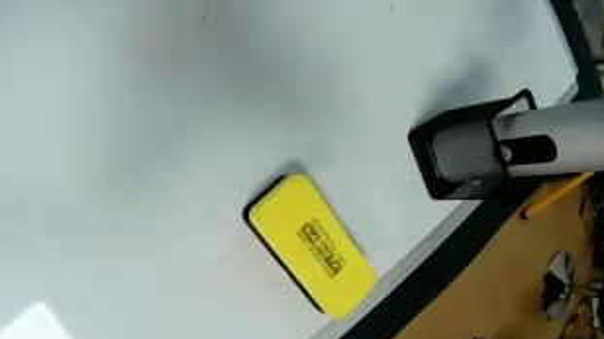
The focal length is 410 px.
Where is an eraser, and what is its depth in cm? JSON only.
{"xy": [310, 243], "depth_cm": 29.2}
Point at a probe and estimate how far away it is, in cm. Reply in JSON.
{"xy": [544, 140], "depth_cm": 24.4}
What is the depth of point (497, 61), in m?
0.42
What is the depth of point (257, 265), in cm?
30.3
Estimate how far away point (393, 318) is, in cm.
36.3
